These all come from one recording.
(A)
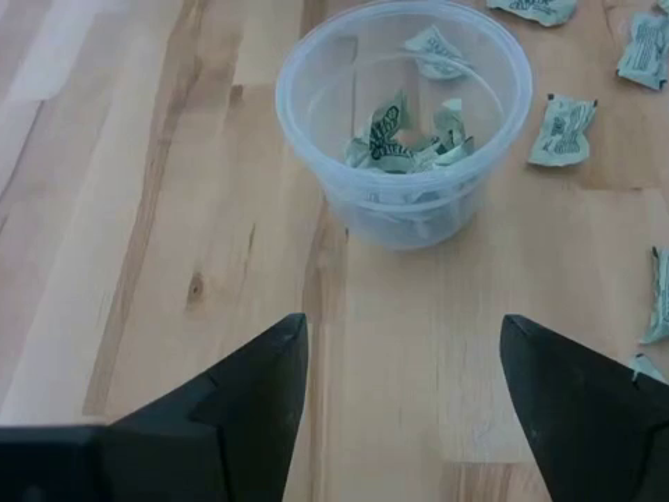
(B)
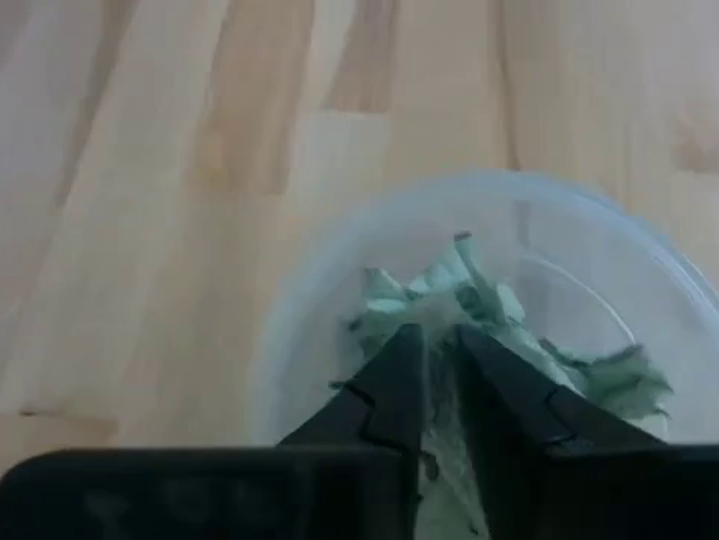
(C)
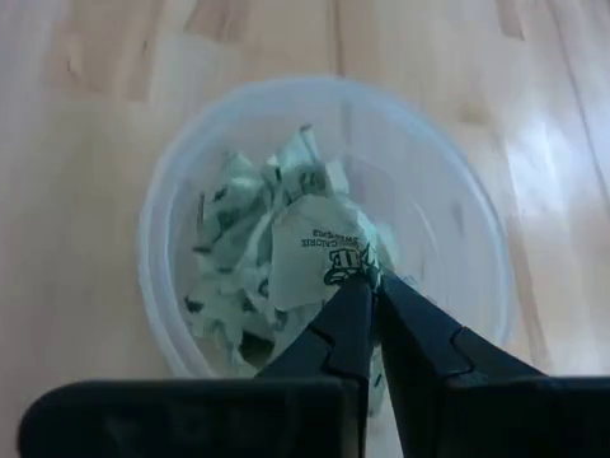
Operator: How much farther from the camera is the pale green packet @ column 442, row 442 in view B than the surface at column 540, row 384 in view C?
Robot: 68 mm
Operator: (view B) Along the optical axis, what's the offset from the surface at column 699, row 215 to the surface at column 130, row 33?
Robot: 36 mm
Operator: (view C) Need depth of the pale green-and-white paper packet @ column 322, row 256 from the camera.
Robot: 114 mm
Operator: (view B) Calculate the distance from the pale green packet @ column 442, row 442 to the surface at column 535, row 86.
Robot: 197 mm
